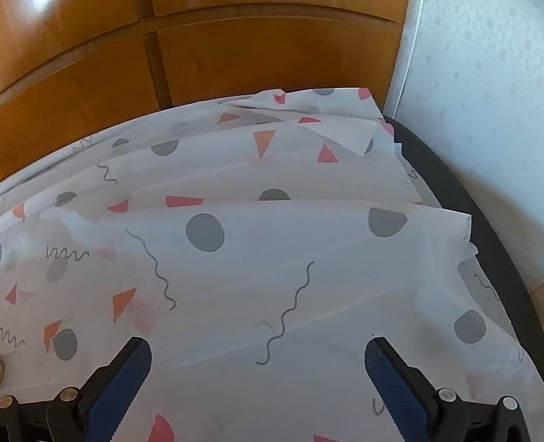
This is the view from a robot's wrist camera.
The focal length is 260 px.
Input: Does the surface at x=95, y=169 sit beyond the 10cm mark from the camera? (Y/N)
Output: Y
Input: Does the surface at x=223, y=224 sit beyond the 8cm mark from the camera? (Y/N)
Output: Y
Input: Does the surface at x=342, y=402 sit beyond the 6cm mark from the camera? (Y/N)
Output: Y
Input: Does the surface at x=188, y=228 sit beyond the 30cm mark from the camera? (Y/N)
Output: N
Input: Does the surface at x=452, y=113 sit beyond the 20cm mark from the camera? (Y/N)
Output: Y
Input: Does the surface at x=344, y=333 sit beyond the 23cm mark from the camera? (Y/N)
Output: N
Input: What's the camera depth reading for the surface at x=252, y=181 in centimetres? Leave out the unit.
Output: 26.4
